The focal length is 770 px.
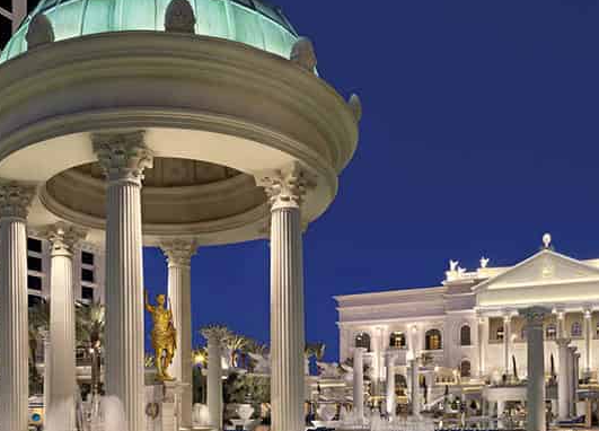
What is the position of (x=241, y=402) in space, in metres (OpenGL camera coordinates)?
(-3.65, -11.85, -47.82)

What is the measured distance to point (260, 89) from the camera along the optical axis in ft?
48.6

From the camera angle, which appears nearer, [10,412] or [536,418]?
[10,412]

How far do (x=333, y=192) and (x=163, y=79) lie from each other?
583 centimetres

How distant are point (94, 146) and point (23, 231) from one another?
13.5 ft

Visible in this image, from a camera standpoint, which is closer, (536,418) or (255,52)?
(255,52)

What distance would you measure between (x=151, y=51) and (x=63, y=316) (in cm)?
767

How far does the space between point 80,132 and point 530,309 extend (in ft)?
58.3

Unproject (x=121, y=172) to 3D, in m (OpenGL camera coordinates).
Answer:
(-3.28, 0.80, -13.96)

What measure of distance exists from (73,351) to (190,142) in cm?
706

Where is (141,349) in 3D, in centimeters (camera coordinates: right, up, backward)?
(-282, -238, -1337)

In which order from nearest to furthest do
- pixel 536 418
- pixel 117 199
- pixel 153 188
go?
pixel 117 199, pixel 153 188, pixel 536 418

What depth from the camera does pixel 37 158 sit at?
50.8 ft

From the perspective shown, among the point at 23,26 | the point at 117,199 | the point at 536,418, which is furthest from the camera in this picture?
the point at 536,418

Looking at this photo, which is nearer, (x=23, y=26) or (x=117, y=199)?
(x=117, y=199)

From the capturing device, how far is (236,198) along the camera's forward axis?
21.7 meters

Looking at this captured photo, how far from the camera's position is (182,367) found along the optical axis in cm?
1947

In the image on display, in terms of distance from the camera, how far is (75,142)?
14662mm

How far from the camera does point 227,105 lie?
47.5ft

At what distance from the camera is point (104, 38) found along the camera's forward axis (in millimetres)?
13647

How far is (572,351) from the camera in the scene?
45.4 metres

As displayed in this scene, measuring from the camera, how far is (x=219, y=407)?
26.4 meters

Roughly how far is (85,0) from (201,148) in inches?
162
